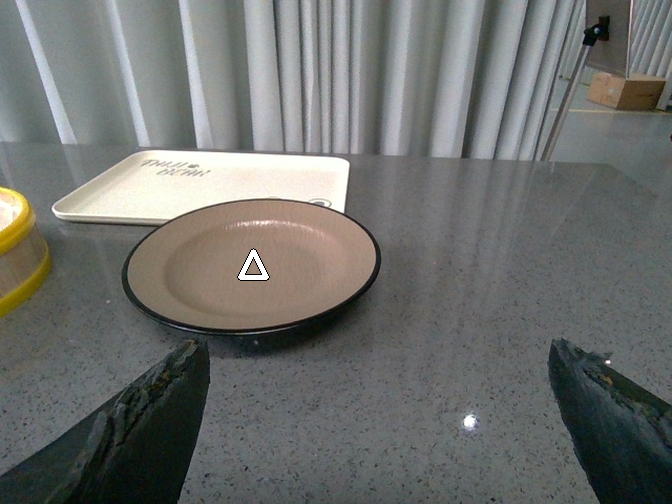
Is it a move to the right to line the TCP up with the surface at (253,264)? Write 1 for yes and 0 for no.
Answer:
0
